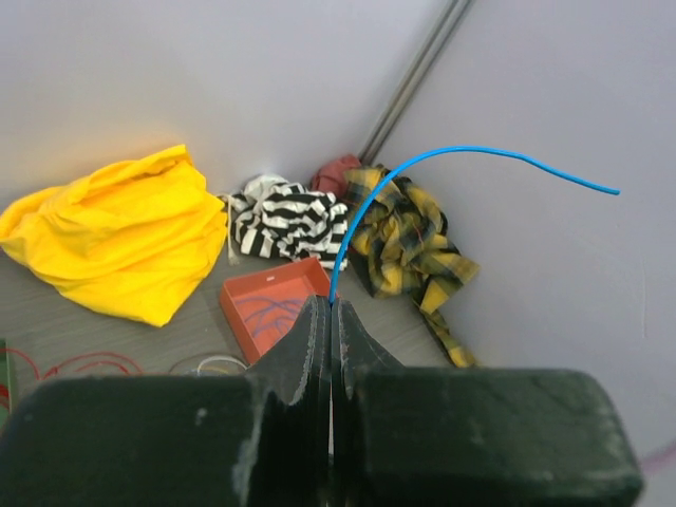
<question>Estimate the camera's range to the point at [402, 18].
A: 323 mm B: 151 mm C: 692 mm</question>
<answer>C: 692 mm</answer>
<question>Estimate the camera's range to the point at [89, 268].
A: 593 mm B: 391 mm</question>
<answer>A: 593 mm</answer>
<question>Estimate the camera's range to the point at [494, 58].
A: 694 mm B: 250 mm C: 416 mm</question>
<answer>A: 694 mm</answer>
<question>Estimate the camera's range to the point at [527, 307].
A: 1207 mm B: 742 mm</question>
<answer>B: 742 mm</answer>
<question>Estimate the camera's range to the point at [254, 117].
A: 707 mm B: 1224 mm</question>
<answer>A: 707 mm</answer>
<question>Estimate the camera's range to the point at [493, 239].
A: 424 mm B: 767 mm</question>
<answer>B: 767 mm</answer>
